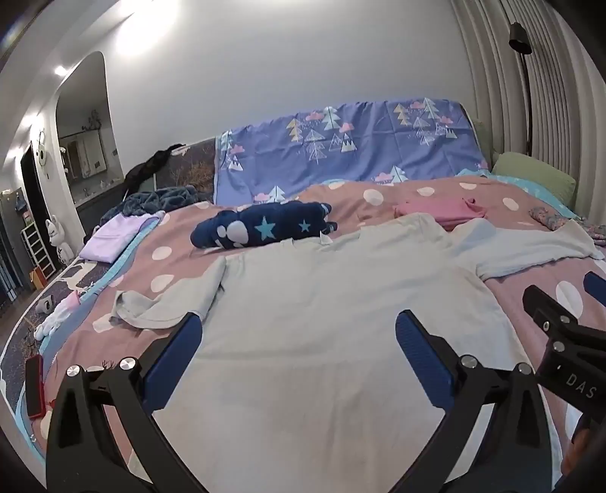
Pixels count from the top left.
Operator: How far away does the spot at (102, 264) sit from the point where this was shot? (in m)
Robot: 0.599m
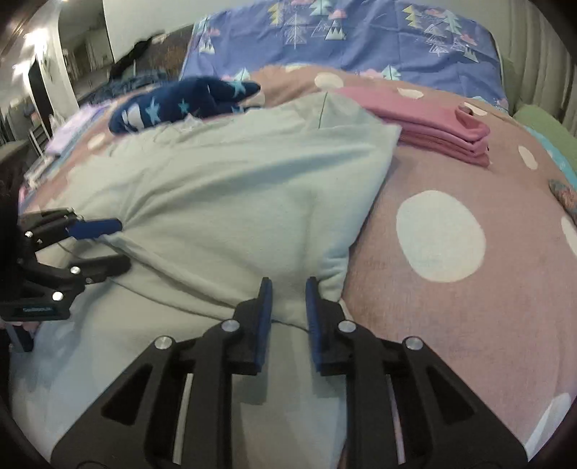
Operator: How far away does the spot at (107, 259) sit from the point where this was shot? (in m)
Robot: 0.119m
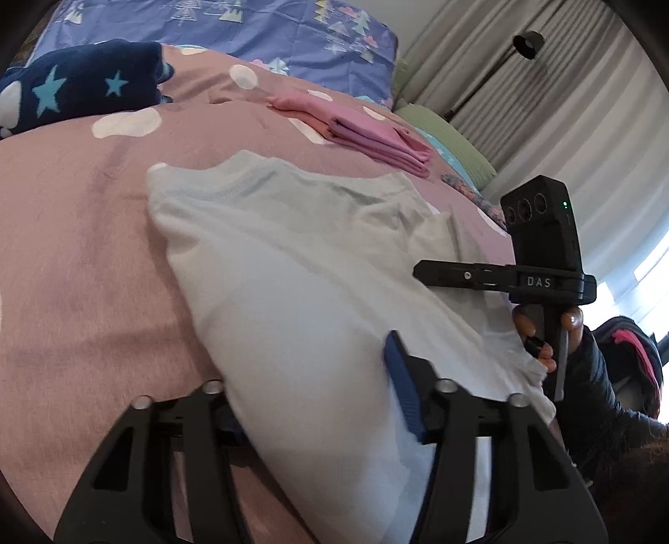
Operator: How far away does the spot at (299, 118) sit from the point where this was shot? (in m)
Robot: 0.267m
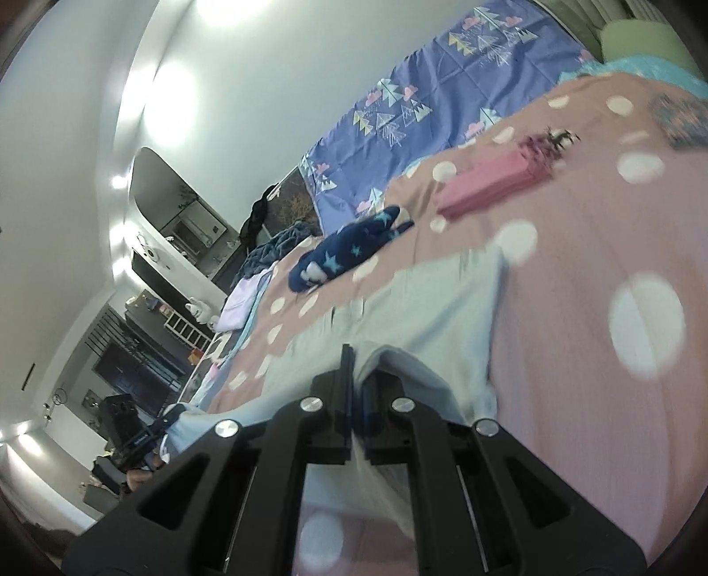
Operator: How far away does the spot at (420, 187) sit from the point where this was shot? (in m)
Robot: 0.717m
